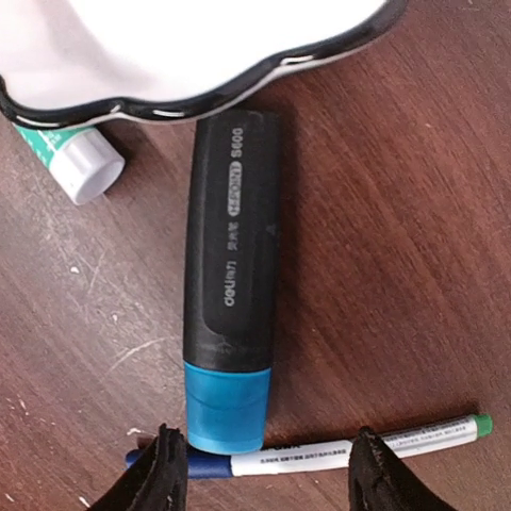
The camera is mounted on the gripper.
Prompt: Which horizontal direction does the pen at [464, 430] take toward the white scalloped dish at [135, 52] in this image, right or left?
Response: Left

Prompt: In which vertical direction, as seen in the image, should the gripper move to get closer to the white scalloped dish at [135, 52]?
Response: Up

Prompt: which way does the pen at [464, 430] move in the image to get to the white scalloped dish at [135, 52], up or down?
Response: Up

